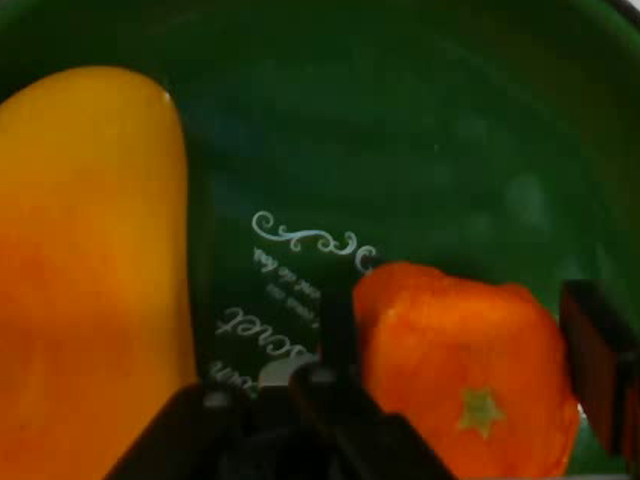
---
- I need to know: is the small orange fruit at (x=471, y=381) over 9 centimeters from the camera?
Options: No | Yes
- Yes
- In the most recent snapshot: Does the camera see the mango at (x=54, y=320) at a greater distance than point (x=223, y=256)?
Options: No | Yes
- No
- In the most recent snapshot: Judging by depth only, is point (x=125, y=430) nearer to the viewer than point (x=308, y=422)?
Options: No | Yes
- No
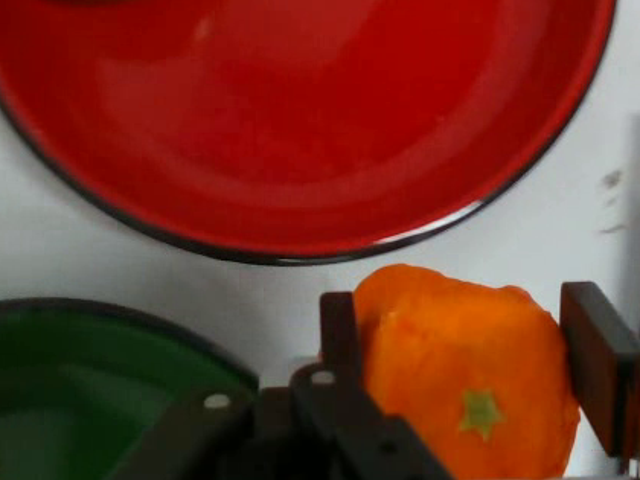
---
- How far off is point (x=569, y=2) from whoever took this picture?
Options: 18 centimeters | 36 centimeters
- 36 centimeters
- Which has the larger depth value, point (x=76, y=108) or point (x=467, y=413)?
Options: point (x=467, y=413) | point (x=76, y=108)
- point (x=76, y=108)
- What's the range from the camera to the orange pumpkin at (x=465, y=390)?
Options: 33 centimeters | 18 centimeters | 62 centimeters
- 18 centimeters
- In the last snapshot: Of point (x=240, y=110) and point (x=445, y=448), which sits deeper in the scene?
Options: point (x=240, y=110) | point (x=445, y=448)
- point (x=240, y=110)
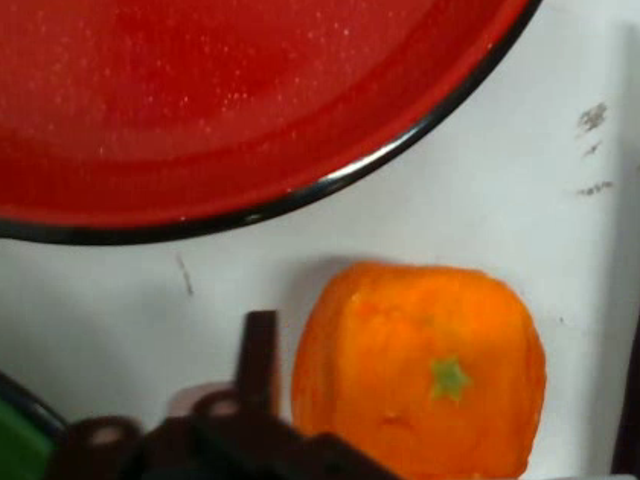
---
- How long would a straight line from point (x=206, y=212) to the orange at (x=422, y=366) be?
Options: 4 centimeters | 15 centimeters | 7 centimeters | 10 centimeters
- 7 centimeters
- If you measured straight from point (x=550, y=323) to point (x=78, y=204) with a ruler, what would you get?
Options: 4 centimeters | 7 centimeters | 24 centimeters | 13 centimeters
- 13 centimeters
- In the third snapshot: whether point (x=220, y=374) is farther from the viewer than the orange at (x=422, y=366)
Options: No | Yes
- Yes
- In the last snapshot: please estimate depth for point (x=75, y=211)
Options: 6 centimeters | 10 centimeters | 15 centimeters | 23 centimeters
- 23 centimeters
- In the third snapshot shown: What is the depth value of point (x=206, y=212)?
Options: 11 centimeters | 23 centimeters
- 23 centimeters
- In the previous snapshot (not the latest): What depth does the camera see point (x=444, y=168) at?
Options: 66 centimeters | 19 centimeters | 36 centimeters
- 36 centimeters
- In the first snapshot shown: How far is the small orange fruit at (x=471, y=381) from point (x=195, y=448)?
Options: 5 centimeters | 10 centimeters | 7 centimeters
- 7 centimeters
